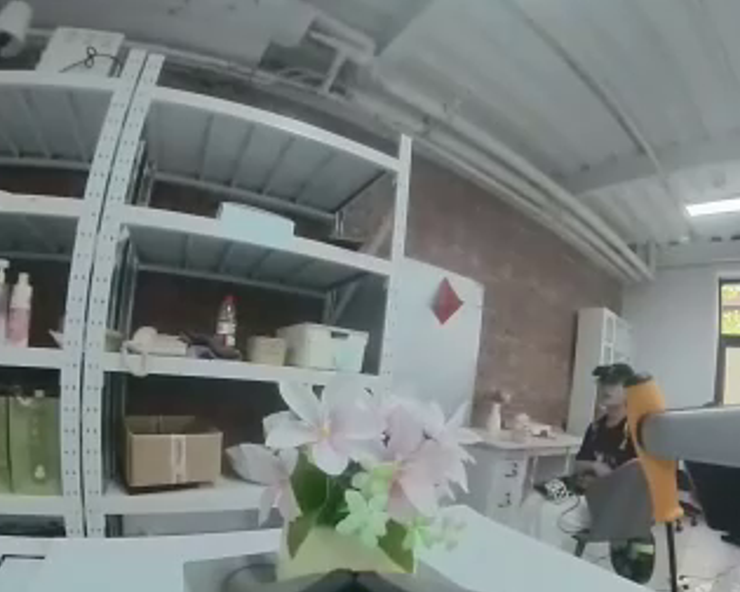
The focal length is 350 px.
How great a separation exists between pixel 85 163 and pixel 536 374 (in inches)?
130.26

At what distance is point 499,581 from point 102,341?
3.468 feet

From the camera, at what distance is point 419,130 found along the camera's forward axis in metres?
2.12

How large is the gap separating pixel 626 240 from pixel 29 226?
5.09m

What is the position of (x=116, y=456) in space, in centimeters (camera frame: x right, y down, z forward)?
(-92.2, 52.8, 99.9)

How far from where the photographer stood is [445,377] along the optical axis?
4.970 feet

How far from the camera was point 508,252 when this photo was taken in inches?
111.75

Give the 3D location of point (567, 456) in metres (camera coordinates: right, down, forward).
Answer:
(1.467, 1.081, 2.227)

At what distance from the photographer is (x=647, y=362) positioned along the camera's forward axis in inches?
146.12

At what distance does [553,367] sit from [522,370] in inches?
19.24

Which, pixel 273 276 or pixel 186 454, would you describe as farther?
pixel 273 276

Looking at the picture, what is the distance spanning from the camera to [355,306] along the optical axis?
158.9 centimetres

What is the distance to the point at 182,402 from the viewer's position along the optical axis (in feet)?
4.72

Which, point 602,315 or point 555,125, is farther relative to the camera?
point 602,315

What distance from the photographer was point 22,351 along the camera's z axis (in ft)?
2.29

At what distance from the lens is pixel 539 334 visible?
9.644 feet

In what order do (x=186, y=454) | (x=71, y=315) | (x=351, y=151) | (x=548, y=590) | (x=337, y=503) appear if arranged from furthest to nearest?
(x=351, y=151), (x=186, y=454), (x=71, y=315), (x=548, y=590), (x=337, y=503)

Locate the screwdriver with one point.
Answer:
[654, 482]
